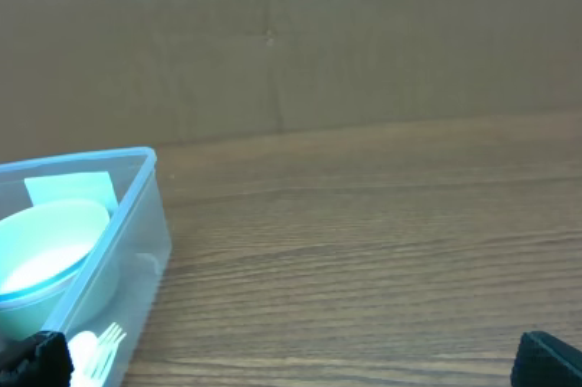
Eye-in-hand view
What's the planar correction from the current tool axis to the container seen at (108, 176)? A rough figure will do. left by 16 cm, down by 9 cm
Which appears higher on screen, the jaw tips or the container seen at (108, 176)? the container seen at (108, 176)
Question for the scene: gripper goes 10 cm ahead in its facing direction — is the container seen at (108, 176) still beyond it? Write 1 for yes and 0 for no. 1
